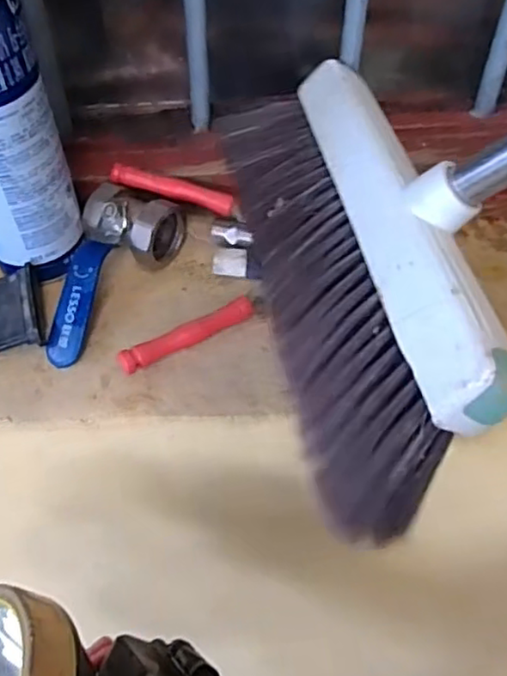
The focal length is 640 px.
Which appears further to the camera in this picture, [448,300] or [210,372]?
[210,372]

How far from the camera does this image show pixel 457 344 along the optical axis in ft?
0.86

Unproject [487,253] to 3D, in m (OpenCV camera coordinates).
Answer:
(0.160, -0.060, 0.444)

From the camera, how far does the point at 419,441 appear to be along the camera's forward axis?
0.28 metres

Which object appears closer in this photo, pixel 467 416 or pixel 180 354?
pixel 467 416

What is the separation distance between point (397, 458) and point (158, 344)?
0.16 m

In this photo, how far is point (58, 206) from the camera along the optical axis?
0.38 m

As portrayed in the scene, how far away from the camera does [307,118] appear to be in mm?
401

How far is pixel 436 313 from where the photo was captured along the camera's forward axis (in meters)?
0.28

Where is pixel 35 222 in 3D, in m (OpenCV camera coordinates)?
(-0.135, -0.072, 0.380)

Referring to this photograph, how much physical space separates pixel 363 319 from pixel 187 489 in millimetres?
175

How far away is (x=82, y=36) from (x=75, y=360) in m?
0.29

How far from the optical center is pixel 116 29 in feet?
1.65

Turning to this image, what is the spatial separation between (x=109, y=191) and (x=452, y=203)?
23.2cm

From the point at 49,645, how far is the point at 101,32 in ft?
1.46

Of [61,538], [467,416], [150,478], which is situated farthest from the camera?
[61,538]

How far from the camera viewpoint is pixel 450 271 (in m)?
0.29

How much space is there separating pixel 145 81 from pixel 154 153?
124 millimetres

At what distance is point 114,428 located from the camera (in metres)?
0.37

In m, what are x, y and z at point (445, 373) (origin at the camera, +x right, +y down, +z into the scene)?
(0.076, 0.013, 0.263)

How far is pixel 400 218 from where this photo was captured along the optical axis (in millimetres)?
313

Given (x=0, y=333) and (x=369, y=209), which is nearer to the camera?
(x=369, y=209)

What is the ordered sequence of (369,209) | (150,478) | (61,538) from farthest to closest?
(61,538)
(150,478)
(369,209)
